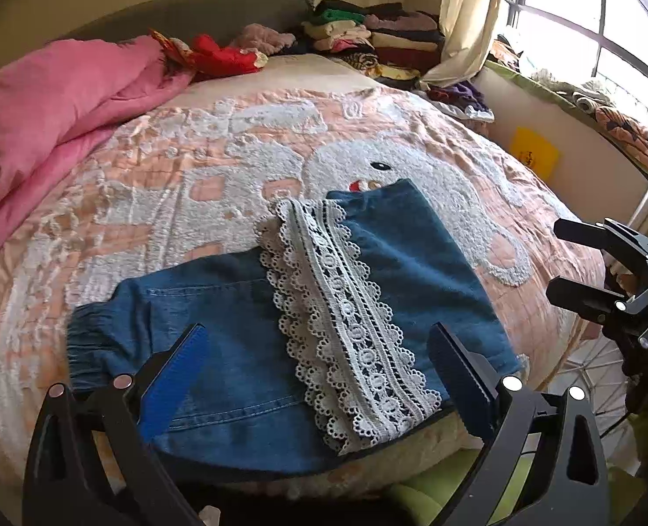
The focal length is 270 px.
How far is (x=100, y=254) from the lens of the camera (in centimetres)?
22.7

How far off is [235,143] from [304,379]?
1.173 feet

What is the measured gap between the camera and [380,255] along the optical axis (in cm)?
22.7

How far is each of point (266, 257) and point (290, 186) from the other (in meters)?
0.135

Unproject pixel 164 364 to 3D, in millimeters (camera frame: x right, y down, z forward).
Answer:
(-52, 34, 74)

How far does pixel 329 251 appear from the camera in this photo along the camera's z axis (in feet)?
0.714

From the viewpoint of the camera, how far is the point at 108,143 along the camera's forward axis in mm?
410

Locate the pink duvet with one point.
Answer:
(31,117)

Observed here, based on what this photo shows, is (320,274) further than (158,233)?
No

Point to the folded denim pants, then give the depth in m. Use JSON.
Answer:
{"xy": [237, 324], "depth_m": 0.191}

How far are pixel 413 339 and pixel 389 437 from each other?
8.1 cm

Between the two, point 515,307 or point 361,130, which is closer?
point 515,307

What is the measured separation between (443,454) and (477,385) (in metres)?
0.197

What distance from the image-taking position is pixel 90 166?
35.0 centimetres

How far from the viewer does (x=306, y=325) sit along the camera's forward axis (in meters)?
0.192

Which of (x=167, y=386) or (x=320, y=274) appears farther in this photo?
(x=320, y=274)

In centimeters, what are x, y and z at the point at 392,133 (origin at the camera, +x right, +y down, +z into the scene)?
(13.4, -24.7, 46.8)

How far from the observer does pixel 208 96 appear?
2.095 feet

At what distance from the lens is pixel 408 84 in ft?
4.803
